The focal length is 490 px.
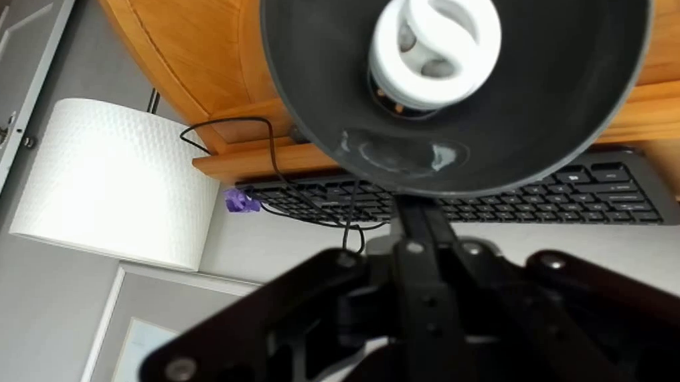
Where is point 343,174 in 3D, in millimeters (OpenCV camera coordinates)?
(3, -16, 477)

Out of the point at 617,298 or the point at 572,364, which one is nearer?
the point at 572,364

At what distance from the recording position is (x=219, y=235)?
3.206 feet

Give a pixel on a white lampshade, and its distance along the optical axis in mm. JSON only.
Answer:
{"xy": [114, 182], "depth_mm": 761}

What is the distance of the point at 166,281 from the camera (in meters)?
1.053

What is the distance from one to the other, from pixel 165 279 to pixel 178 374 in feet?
3.441

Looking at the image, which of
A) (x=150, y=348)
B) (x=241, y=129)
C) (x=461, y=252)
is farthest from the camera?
(x=150, y=348)

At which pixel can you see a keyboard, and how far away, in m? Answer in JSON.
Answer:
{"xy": [613, 190], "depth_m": 0.361}

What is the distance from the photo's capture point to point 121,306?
3.724ft

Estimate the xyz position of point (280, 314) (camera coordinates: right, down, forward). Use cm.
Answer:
(-1.2, 2.5, 10.0)

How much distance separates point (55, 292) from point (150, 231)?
81.5cm

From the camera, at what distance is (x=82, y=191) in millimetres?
747

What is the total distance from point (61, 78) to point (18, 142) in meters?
0.344

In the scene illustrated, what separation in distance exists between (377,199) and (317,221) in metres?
0.160

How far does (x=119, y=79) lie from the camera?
1725 millimetres

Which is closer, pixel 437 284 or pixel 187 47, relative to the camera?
pixel 437 284

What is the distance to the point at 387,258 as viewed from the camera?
5.29 inches

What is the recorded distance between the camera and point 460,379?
76 millimetres

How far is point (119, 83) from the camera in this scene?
5.621ft
